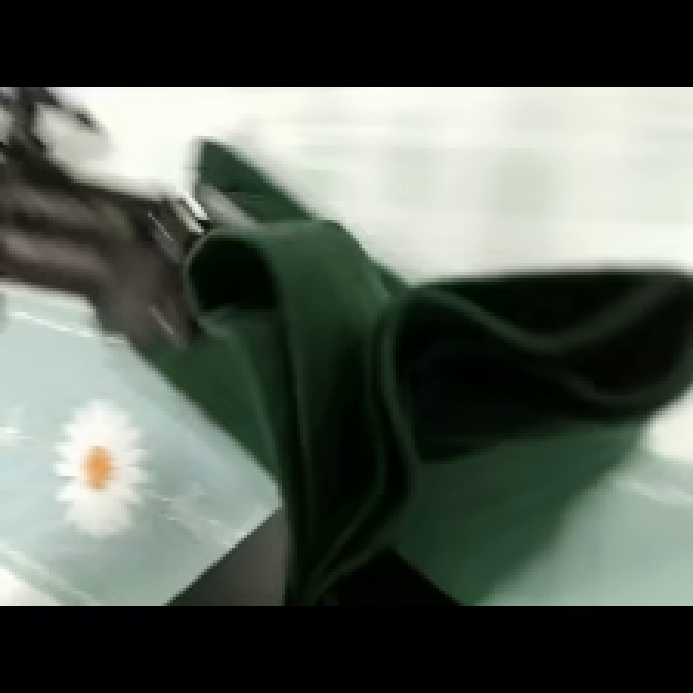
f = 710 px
Now determine: the point at (669, 471) or the point at (193, 499), which is farther from the camera? The point at (193, 499)
Find the depth of the point at (468, 153). No need to be exact. 18 inches
By how much does the camera's distance to the point at (51, 326) exceed its distance to the point at (264, 493)? No need to be exact. 7 inches
how far the point at (69, 576) from the point at (468, 153)
No need to be exact. 19 inches
Which is nearest the camera out of the point at (69, 576) and the point at (539, 215)? The point at (539, 215)
